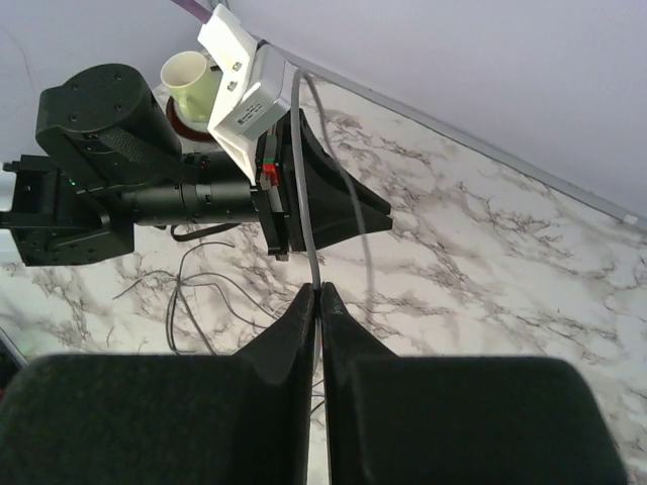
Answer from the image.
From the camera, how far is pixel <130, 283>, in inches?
Roughly 24.5 inches.
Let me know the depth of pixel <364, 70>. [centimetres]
Around 76.0 centimetres.
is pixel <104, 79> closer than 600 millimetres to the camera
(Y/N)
Y
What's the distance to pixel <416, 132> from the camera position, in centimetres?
70.9 centimetres, roughly.
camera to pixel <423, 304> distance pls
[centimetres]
56.3 centimetres.
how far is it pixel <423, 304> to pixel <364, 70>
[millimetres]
Straight line: 469 millimetres.
